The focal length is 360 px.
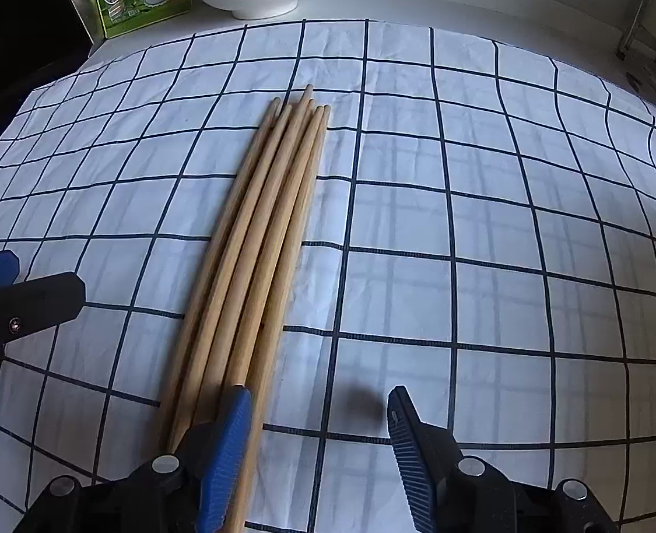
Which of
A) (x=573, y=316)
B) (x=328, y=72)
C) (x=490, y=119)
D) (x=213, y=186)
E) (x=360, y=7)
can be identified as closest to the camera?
(x=573, y=316)

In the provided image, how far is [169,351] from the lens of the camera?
5.36 inches

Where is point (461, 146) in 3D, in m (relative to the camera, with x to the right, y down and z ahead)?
(0.075, -0.070, 0.186)

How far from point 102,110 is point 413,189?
25.1cm

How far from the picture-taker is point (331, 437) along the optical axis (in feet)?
0.391

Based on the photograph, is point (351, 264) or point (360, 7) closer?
point (351, 264)

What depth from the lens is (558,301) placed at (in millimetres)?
140

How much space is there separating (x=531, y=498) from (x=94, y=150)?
11.62 inches

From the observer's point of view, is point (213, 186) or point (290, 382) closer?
point (290, 382)

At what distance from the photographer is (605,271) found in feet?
0.480

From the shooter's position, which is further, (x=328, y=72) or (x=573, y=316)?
(x=328, y=72)

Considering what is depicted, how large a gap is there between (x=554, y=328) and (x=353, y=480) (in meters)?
0.107

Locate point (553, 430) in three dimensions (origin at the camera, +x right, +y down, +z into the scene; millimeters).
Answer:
(93, 63, 114)

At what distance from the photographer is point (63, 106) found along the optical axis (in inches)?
9.74

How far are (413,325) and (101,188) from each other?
0.195 meters

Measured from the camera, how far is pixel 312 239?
0.158 metres

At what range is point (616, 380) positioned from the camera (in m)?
0.120

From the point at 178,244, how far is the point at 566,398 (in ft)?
0.620

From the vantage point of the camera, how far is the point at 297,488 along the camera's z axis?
0.110m

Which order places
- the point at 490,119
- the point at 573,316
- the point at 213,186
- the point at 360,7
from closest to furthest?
the point at 573,316 → the point at 213,186 → the point at 490,119 → the point at 360,7

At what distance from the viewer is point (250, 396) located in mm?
113

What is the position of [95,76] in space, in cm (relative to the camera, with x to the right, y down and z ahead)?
(-21.6, -19.2, 25.4)

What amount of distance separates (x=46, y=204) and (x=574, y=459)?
331 millimetres
